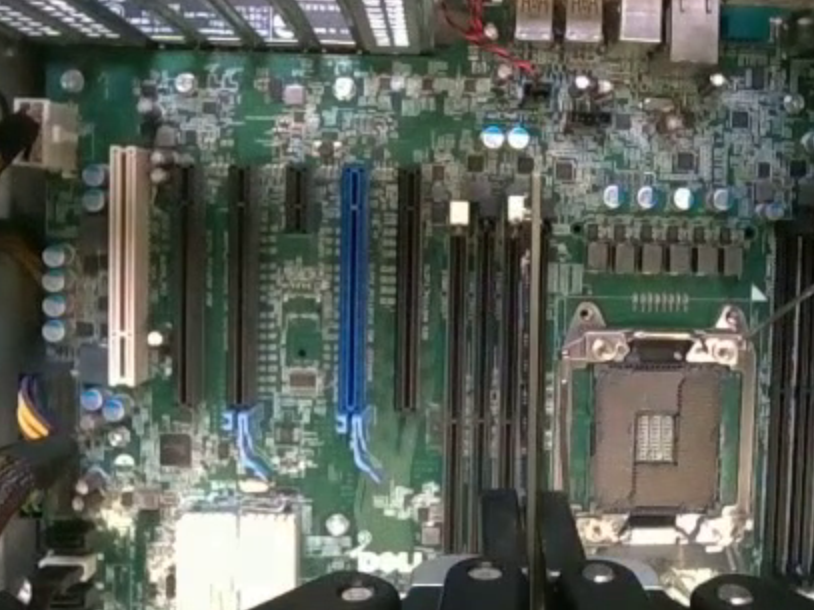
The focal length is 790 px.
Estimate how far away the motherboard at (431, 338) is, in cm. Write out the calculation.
True span ≈ 27.2 cm
Edges: (50, 362), (769, 317)
Apparent span = √((769 - 50)² + (362 - 317)²) = 720 px
Distance from the camera = focal length × true span / apparent span = 790 × 27.2 / 720 = 29.8 cm
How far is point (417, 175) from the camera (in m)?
0.289
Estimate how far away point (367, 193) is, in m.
0.289
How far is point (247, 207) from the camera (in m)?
0.286
